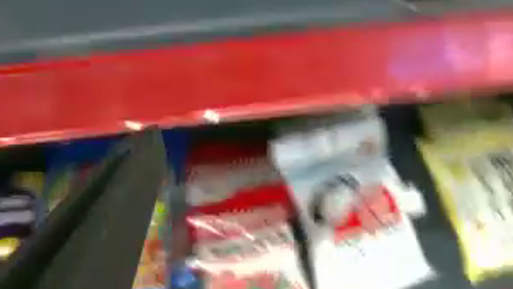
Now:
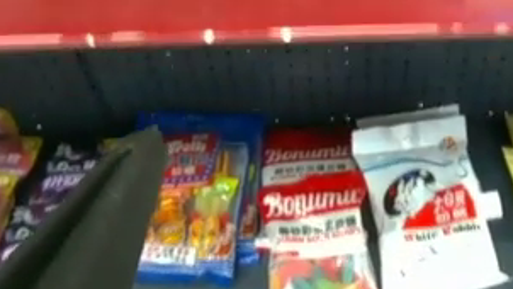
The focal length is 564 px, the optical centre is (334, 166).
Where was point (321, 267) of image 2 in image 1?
[257, 282]
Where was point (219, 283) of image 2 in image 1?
out of view
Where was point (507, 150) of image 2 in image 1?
[421, 143]
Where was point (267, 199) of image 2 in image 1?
[196, 221]
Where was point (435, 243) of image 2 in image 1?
[363, 246]
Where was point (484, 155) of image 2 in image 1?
[401, 151]
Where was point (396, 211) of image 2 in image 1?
[324, 219]
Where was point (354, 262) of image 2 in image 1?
[288, 273]
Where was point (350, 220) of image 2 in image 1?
[280, 232]
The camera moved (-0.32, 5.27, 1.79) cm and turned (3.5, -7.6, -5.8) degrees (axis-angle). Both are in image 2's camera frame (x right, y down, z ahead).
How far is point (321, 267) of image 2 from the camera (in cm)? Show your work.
Same point in image 1: (257, 282)
Lens distortion: small
With the camera's turn undone = (257, 282) rotated by (-3.5, 7.6, 5.8) degrees = (319, 312)
Parallax in y = 312 - 267 = 45 px
Pixels from centre = 312 - 166 = 146 px
Depth = (focal length * move down - pixels from centre * move ahead) / parallax = (564 * 5.27 - 146 * 1.79) / 45 = (2972.28 - 261.34) / 45 = 2710.94 / 45 = 60.2 cm
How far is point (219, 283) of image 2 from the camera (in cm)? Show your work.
Same point in image 1: out of view, so can't triangulate
Depth: about 60.4 cm
